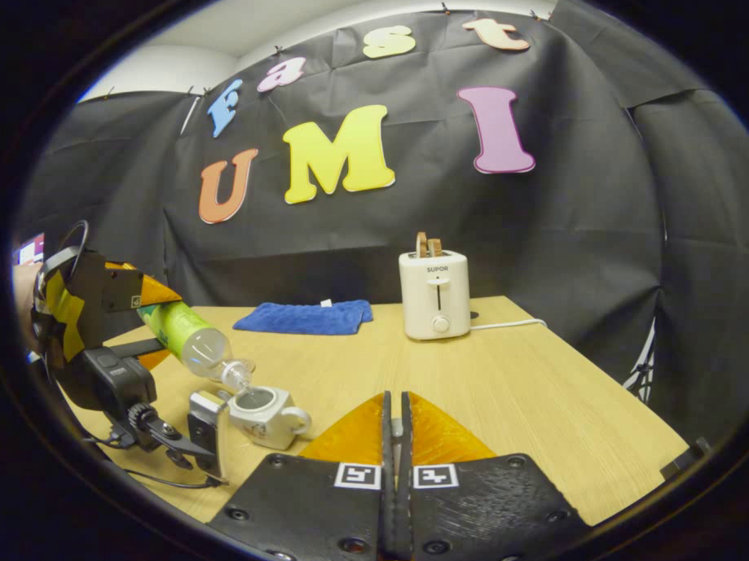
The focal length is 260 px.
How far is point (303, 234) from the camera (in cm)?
70.6
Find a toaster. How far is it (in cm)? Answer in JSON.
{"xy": [435, 294], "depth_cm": 43.5}
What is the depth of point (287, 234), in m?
0.71
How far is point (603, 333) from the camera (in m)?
0.51
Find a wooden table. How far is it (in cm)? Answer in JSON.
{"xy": [528, 387], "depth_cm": 25.9}
